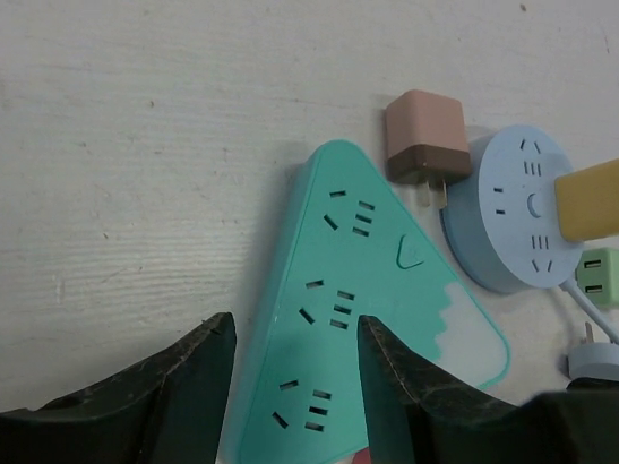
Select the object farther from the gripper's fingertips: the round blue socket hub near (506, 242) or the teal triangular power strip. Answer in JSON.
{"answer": "round blue socket hub"}
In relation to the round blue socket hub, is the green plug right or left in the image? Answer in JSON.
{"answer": "right"}
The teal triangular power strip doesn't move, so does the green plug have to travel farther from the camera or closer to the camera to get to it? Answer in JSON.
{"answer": "closer"}
